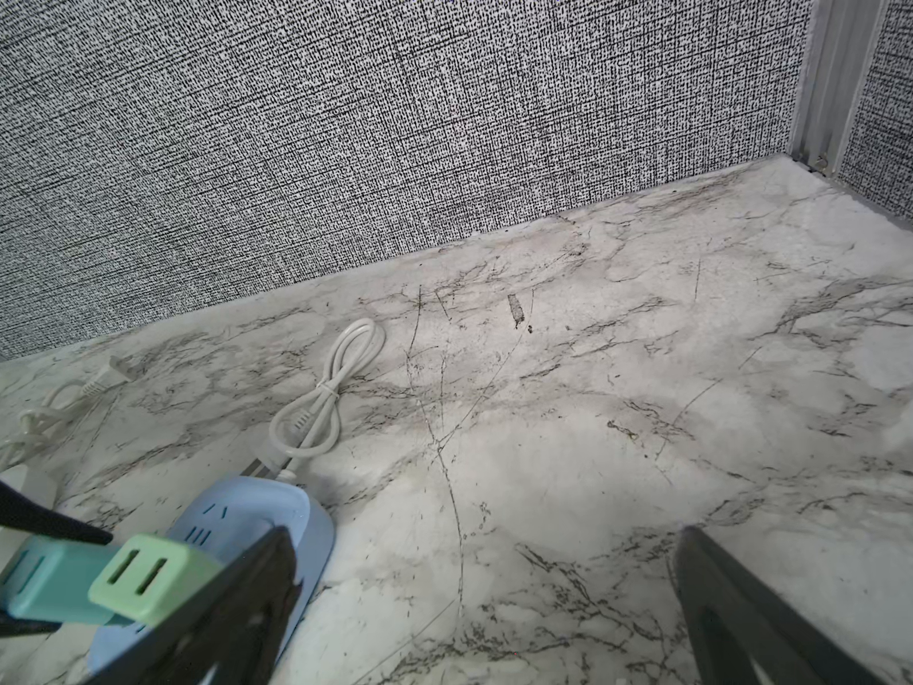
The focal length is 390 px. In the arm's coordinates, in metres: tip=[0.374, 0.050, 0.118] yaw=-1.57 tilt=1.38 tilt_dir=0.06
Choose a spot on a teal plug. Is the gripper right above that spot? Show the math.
Teal plug: at (40, 591)
Spot straight below the gripper: (557, 672)
Error right in the picture ≈ -0.189 m
Error up in the picture ≈ 0.019 m
Picture right, in the arm's axes = (cos(yaw), sin(yaw)) = (cos(-1.57), sin(-1.57)) = (0.001, -1.000)
Picture up, in the arm's axes = (-sin(yaw), cos(yaw)) = (1.000, 0.001)
Move = error right × picture right + error up × picture up = -0.189 × (0.001, -1.000) + 0.019 × (1.000, 0.001) = (0.019, 0.189) m
New position = tip + move = (0.374, 0.050) + (0.019, 0.189) = (0.393, 0.239) m
Length of the move = √(0.019² + 0.189²) = 0.190 m
Lined up (within 0.02 m)? 0.190 ≥ 0.02, so no
